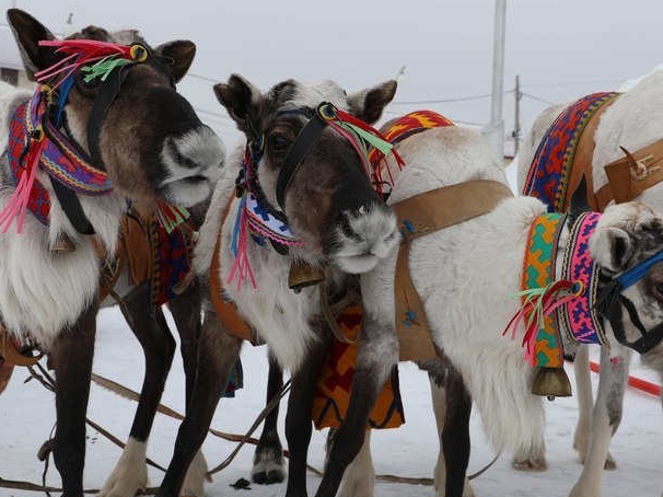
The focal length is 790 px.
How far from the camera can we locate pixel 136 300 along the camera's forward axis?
13.9 feet

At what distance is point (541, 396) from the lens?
3.16 meters

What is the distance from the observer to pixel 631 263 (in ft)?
9.11

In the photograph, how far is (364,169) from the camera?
10.4ft

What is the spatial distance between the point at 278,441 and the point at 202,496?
69cm

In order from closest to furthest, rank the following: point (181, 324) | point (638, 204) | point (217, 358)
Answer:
point (638, 204) → point (217, 358) → point (181, 324)

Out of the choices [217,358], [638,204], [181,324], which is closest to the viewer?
[638,204]

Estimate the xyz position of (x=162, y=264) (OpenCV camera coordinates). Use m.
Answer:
(-0.85, 0.08, 4.00)

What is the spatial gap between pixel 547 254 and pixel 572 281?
0.54 ft

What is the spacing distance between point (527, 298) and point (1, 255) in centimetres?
197

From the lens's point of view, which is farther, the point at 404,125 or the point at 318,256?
the point at 404,125

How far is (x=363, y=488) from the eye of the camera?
399 centimetres

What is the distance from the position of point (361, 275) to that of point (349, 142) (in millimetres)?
638

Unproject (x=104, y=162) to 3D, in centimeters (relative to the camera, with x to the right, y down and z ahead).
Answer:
(-82, -31, 286)

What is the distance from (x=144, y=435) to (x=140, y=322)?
0.61m

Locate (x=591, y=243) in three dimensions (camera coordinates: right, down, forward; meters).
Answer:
(0.92, -0.02, 2.81)

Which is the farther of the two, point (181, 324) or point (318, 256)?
point (181, 324)

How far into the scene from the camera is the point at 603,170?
413cm

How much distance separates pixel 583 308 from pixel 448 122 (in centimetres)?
150

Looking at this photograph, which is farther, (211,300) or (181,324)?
(181,324)

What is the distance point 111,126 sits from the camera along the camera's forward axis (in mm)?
2838

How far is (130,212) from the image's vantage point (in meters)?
3.52

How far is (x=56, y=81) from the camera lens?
295cm
